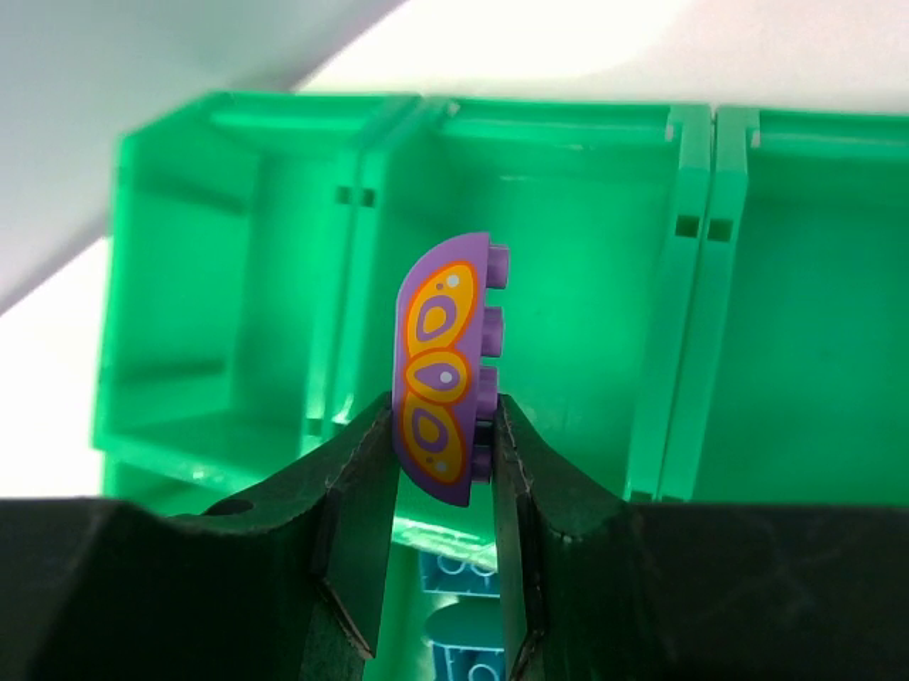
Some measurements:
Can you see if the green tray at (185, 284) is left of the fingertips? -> yes
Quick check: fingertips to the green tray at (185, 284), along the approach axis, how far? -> 11.1 centimeters along the approach axis.
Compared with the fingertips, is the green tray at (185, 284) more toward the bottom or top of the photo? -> The green tray at (185, 284) is nearer the top of the photo than the fingertips.
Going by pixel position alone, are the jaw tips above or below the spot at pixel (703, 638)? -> The jaw tips appear above the spot at pixel (703, 638) in the shot.
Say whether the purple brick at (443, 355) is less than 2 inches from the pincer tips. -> yes
